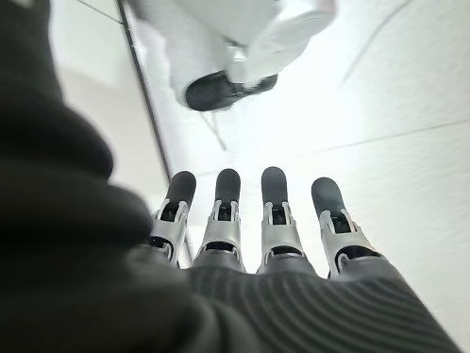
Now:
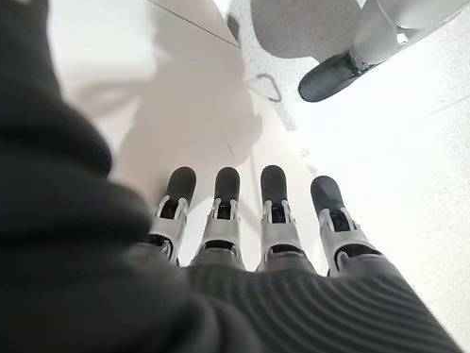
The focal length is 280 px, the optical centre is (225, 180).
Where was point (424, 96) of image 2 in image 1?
[292, 138]
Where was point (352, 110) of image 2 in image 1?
[229, 130]
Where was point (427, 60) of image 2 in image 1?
[302, 105]
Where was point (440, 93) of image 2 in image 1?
[305, 139]
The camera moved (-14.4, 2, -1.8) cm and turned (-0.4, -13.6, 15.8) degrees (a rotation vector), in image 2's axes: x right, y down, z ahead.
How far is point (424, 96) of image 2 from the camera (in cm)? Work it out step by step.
Match in image 1: (292, 138)
Lens distortion: small
Corrected for the turn = (292, 138) rotated by (0.4, 13.6, -15.8) degrees = (351, 105)
Parallax in x = 351 − 424 = -73 px
Pixels from centre = 351 − 225 = 126 px
Depth = (focal length × move right − pixels from centre × move ahead) / parallax = (280 × (-14.4) − 126 × (-1.8)) / (-73) = (-4032 − (-226.8)) / (-73) = -3805.2 / (-73) = 52.1 cm
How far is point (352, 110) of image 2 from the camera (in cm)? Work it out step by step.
Match in image 1: (229, 130)
Lens distortion: small
Corrected for the turn = (229, 130) rotated by (0.4, 13.6, -15.8) degrees = (281, 118)
Parallax in x = 281 − 352 = -71 px
Pixels from centre = 281 − 225 = 56 px
Depth = (focal length × move right − pixels from centre × move ahead) / parallax = (280 × (-14.4) − 56 × (-1.8)) / (-71) = (-4032 − (-100.8)) / (-71) = -3931.2 / (-71) = 55.4 cm
